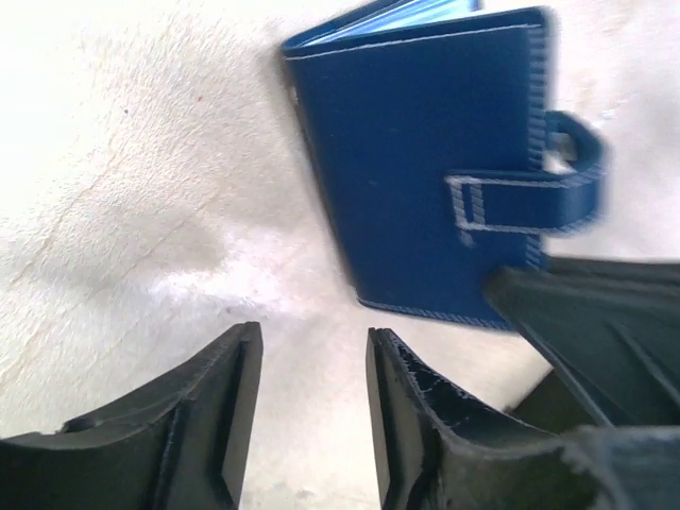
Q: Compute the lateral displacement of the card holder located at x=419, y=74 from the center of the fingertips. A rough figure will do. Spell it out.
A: Right by three centimetres.
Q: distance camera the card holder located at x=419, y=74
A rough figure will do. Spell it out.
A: Thirteen centimetres.
